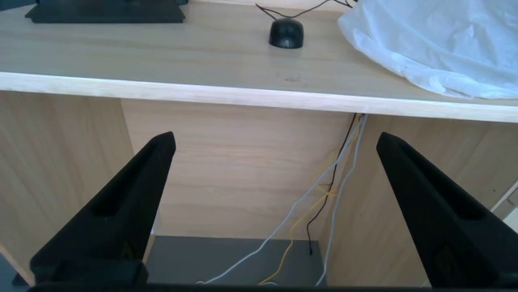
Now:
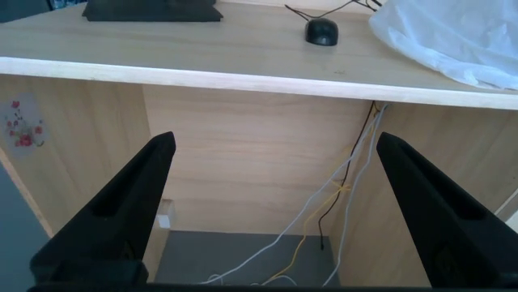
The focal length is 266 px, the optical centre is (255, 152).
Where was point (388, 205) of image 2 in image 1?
[372, 212]
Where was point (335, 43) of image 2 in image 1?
[300, 45]
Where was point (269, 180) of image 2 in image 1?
[254, 184]
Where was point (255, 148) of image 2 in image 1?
[238, 152]
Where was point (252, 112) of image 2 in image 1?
[232, 115]
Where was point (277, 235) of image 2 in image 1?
[263, 240]
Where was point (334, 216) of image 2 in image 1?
[323, 221]
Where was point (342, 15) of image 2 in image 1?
[317, 14]
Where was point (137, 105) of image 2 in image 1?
[111, 110]
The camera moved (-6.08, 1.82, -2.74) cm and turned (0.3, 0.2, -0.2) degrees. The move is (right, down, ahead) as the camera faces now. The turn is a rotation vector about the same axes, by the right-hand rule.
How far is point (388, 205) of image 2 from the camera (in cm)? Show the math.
Same point in image 1: (372, 212)
Lens distortion: small
Corrected for the turn = (372, 212) rotated by (-0.3, -0.2, 0.2) degrees = (371, 214)
Disparity in x = 371 - 388 = -17 px
Pixels from centre = 371 - 255 = 116 px
Depth = (focal length × move right - pixels from centre × move ahead) / disparity = (266 × (-6.08) - 116 × (-2.74)) / (-17) = (-1617.28 - (-317.84)) / (-17) = -1299.44 / (-17) = 76.4 cm
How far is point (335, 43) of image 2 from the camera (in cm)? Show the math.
Same point in image 1: (300, 45)
Lens distortion: small
Corrected for the turn = (300, 45) rotated by (-0.3, -0.2, 0.2) degrees = (299, 47)
Disparity in x = 299 - 335 = -36 px
Pixels from centre = 299 - 255 = 44 px
Depth = (focal length × move right - pixels from centre × move ahead) / disparity = (266 × (-6.08) - 44 × (-2.74)) / (-36) = (-1617.28 - (-120.56)) / (-36) = -1496.72 / (-36) = 41.6 cm
